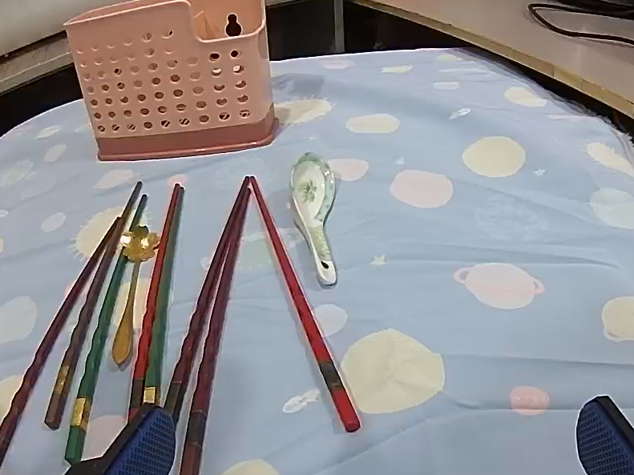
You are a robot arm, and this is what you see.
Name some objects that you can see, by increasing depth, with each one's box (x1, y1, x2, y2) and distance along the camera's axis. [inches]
wooden chopstick: [44, 182, 143, 429], 8.6 in
wooden chopstick: [65, 194, 147, 464], 8.8 in
wooden chopstick: [248, 176, 361, 433], 8.9 in
wooden chopstick: [164, 179, 249, 422], 9.5 in
wooden chopstick: [130, 183, 184, 417], 10.1 in
gold spoon: [111, 227, 160, 366], 12.6 in
white ceramic spoon: [291, 153, 337, 287], 14.3 in

